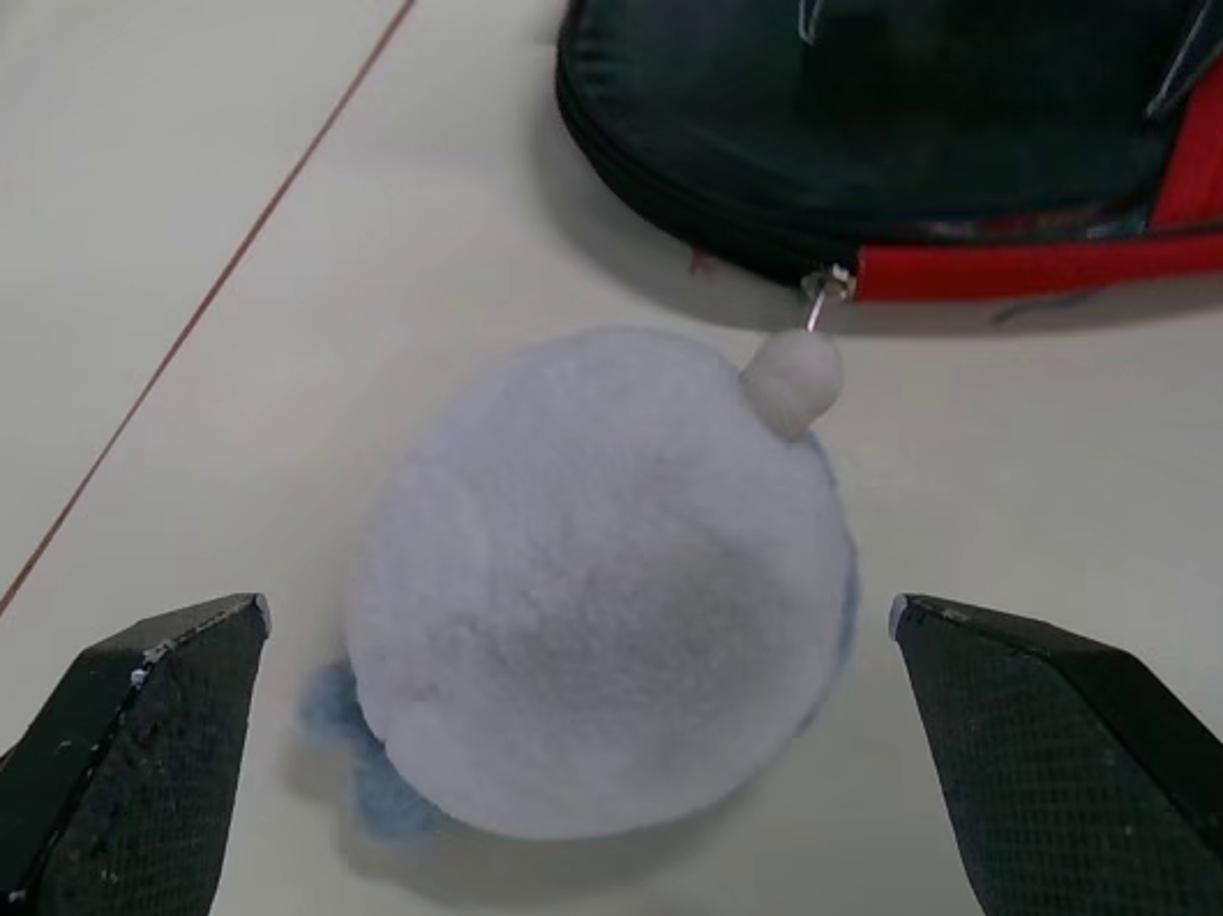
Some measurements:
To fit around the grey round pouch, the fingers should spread 0.08 m.
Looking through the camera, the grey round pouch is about 0.13 m away.
